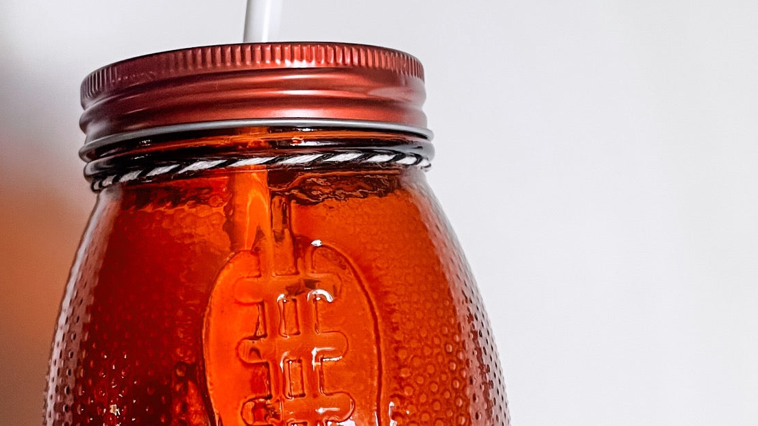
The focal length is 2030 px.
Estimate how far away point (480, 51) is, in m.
0.563
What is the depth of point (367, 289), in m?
0.397
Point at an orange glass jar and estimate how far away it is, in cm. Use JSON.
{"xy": [277, 399], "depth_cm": 38.8}
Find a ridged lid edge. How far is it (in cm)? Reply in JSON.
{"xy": [239, 60], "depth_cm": 39.2}
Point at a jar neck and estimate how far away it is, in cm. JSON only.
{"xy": [253, 153], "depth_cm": 40.0}
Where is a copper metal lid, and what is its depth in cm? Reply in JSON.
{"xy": [255, 92], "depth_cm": 39.4}
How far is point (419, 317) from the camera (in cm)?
40.2
